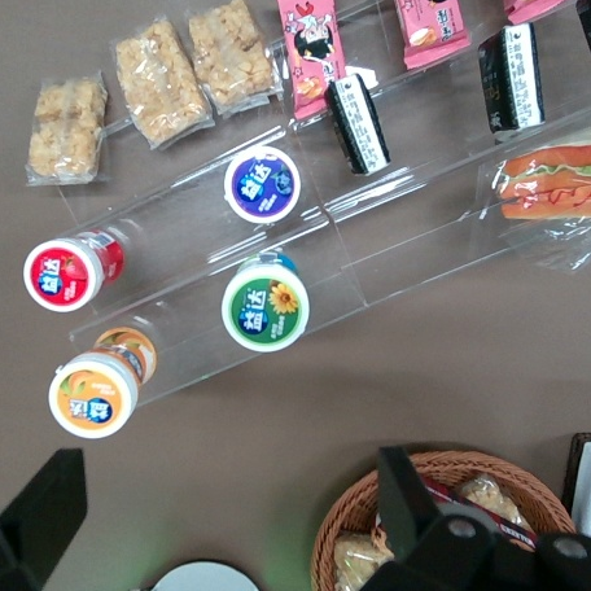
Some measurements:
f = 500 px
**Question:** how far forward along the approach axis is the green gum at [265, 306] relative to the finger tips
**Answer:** 15.9 centimeters

